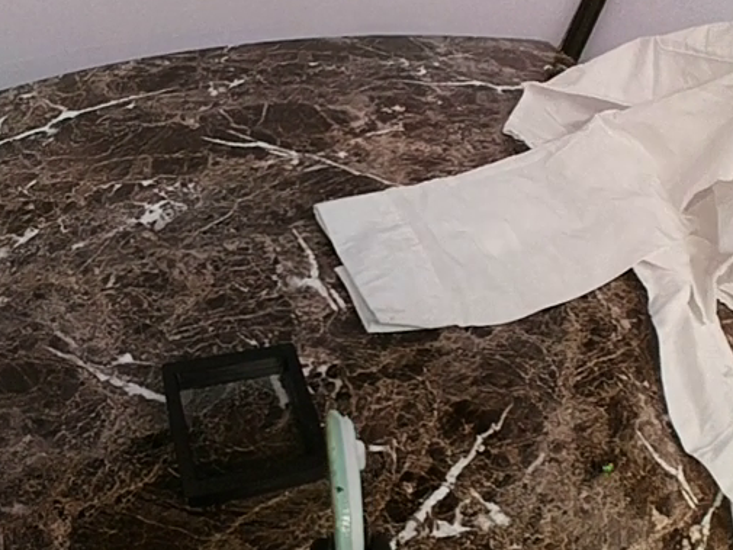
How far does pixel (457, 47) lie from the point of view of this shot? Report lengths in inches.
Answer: 24.8 inches
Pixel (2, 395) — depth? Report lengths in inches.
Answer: 8.2 inches
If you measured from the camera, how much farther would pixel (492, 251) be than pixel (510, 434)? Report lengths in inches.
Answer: 3.5 inches
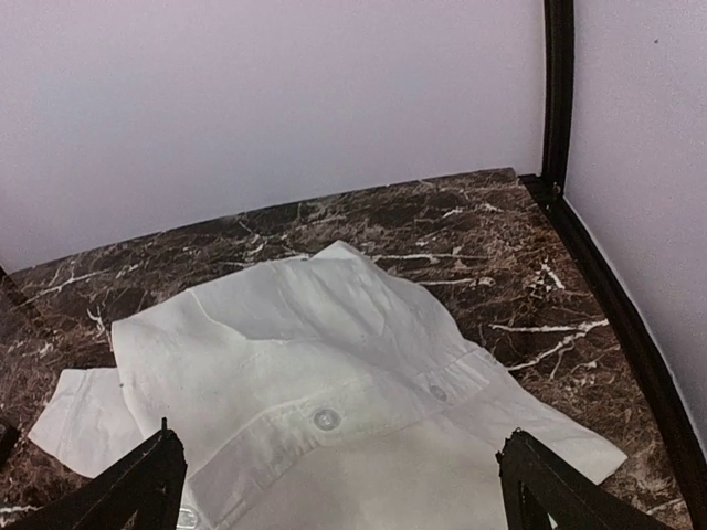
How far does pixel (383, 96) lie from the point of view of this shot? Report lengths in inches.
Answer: 17.8 inches
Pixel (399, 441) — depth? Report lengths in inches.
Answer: 6.4 inches
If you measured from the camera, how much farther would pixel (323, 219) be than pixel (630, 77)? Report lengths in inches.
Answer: 9.4 inches
